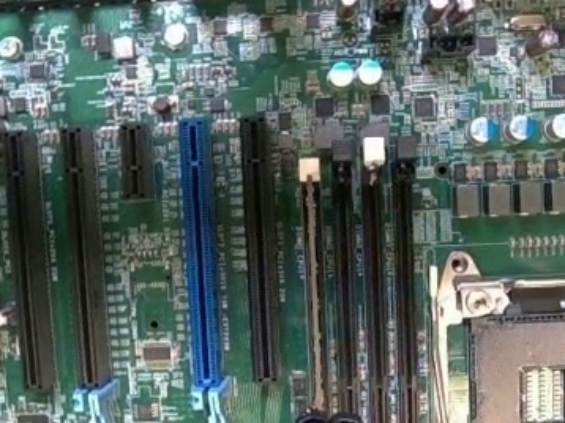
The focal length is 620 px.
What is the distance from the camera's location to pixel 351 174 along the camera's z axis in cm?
20.0

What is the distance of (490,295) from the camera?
0.678ft

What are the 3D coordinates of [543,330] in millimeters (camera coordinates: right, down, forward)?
(89, 41, 210)

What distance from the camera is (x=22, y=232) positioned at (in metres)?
0.21

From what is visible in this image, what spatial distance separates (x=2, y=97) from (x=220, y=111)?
76 mm

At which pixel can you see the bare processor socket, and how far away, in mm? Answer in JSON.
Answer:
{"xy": [546, 385], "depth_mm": 211}

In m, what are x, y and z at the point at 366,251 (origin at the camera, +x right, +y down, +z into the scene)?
(0.028, 0.014, 0.209)

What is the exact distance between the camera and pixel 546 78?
0.695 ft

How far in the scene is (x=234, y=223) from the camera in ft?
0.71

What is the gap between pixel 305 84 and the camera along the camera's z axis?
21.5cm

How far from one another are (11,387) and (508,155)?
0.19m

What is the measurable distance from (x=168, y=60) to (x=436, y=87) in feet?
0.30

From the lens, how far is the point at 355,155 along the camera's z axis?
0.21 metres

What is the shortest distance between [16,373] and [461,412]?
6.28 inches

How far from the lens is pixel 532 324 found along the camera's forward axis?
0.21 metres

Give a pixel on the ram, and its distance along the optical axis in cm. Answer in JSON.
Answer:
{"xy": [313, 283], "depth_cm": 21.2}
